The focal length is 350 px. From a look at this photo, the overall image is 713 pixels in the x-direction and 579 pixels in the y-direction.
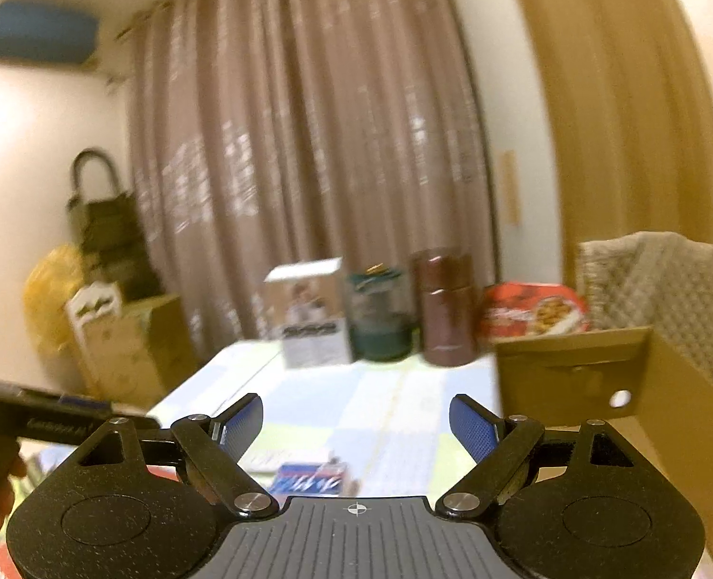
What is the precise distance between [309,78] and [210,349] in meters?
1.508

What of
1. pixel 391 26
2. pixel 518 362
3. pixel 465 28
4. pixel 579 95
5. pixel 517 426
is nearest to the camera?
pixel 517 426

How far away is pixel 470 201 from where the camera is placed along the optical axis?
56.06 inches

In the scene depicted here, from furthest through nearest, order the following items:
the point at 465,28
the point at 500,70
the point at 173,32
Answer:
the point at 173,32, the point at 465,28, the point at 500,70

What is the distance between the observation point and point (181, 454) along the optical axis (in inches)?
2.98

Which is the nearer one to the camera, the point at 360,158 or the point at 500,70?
the point at 500,70

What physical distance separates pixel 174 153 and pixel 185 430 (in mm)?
1964

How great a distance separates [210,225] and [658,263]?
1.789m

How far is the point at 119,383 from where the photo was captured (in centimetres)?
113.7

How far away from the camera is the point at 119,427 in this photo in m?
0.072

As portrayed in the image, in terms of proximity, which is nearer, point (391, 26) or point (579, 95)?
point (579, 95)

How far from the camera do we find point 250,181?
1.591m

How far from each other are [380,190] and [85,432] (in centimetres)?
144.0

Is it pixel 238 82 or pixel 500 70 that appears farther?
pixel 238 82

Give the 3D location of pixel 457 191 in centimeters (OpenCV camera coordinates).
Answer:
(43.1, -42.6, 144.6)

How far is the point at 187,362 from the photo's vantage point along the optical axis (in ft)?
4.233

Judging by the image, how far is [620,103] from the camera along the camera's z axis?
1.643ft

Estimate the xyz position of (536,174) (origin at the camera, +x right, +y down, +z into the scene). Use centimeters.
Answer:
(41.1, -26.9, 71.5)

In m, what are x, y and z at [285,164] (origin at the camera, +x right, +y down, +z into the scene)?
(-0.312, -0.554, 1.489)

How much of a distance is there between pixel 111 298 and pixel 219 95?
111.8cm

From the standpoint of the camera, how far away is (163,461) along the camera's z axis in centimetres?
7.8

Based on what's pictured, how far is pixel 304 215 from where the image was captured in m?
1.505

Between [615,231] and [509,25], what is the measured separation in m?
0.522
